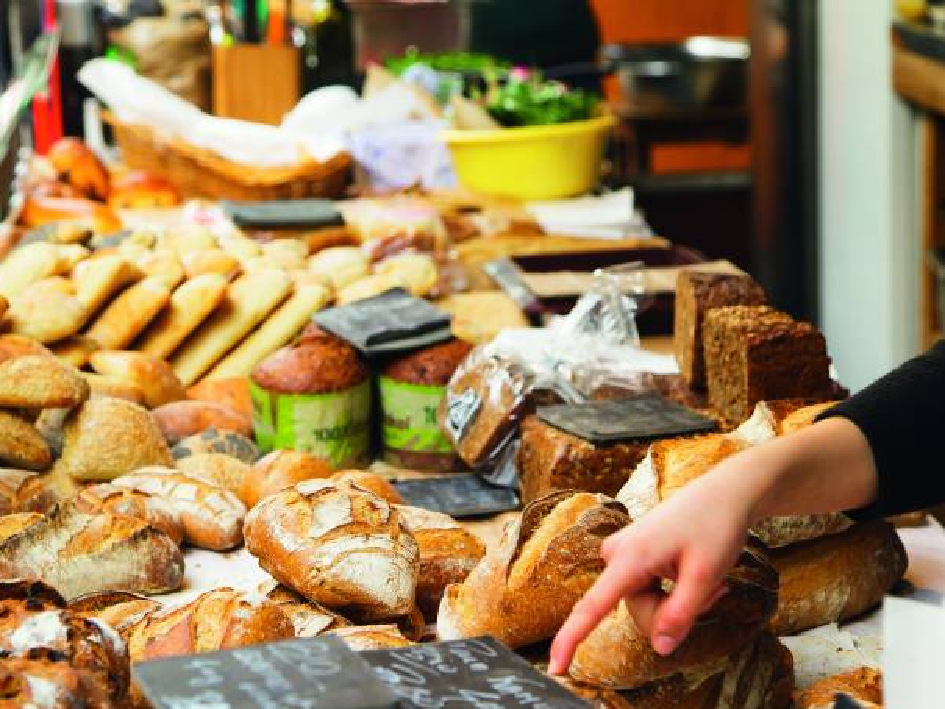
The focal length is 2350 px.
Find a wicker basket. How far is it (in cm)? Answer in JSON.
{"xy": [225, 174], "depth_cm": 373.1}
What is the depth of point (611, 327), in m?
2.43
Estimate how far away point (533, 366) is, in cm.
232.3
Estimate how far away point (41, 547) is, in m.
1.98
